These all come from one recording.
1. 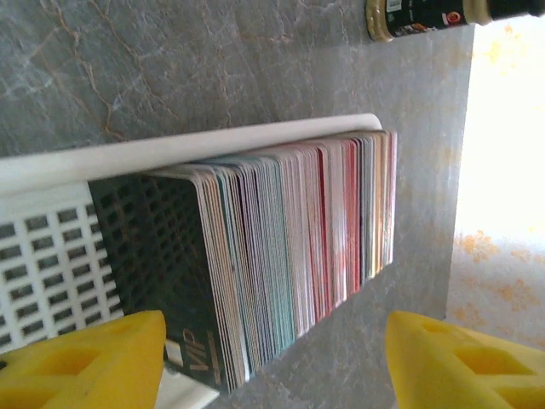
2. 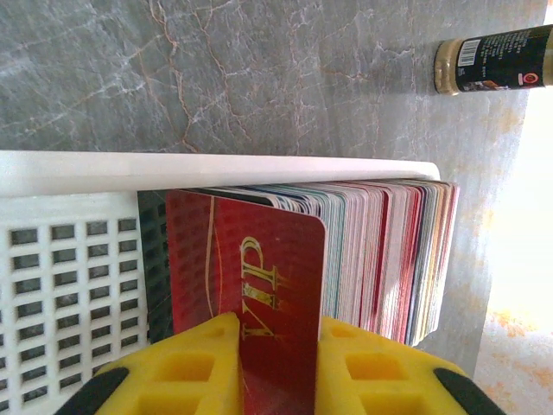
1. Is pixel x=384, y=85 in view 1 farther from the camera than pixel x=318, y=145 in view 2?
yes
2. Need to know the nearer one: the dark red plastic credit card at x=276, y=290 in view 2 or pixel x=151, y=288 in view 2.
the dark red plastic credit card at x=276, y=290 in view 2
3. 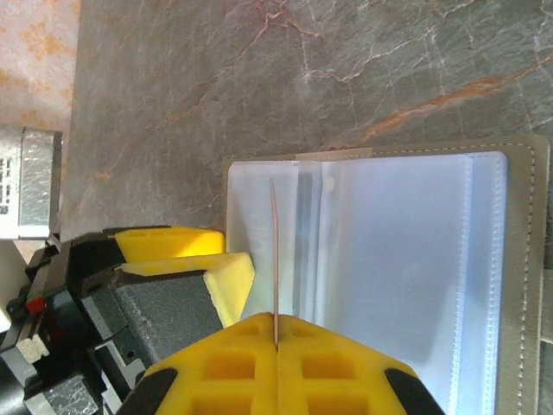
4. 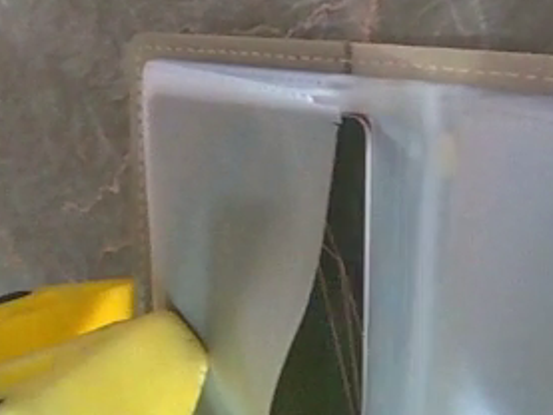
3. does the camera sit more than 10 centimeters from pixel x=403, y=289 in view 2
yes
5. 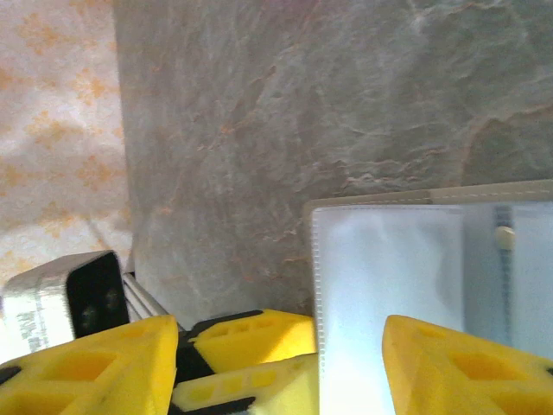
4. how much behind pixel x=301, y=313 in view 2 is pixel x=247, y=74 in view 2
6.2 centimeters
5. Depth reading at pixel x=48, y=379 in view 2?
10.6 centimeters
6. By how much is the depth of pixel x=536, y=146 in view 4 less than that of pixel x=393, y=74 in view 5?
2.2 centimeters
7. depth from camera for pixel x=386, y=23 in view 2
19.4 centimeters
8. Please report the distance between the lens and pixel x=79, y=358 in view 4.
14.0 centimeters
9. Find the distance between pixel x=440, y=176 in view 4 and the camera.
10.9 centimeters
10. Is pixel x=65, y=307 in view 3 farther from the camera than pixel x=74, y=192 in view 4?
no
